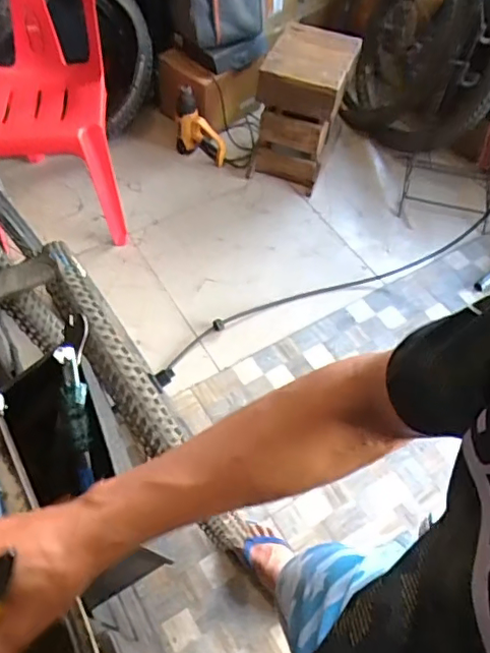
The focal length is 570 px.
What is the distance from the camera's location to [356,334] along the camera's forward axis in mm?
1648

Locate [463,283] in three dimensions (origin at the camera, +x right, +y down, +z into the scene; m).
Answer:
(0.647, -0.129, 1.726)

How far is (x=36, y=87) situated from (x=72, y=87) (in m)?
0.112

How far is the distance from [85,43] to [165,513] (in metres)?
1.584

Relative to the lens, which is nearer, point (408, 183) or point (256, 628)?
point (256, 628)

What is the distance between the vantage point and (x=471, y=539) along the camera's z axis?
302mm

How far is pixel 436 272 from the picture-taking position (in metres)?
1.739

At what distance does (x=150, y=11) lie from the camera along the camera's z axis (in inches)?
72.65

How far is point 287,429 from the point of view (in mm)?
413

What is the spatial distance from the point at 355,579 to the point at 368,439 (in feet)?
0.778

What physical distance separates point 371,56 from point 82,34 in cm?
106.5

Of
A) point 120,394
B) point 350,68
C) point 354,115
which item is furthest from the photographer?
point 354,115

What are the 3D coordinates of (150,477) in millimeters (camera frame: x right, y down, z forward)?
(-67, 108, 412)

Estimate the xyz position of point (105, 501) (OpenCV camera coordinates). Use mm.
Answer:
(-99, 124, 408)

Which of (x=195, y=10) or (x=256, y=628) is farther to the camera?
(x=195, y=10)

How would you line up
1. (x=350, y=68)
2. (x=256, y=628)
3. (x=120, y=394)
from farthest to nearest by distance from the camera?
(x=350, y=68), (x=256, y=628), (x=120, y=394)

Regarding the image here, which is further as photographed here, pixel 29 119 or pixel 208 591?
pixel 29 119

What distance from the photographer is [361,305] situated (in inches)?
66.72

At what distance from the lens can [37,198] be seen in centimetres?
182.7

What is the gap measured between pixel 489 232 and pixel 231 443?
168.2cm

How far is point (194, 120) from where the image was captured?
6.191 feet

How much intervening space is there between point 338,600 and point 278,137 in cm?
152.0

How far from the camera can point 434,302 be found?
1712mm
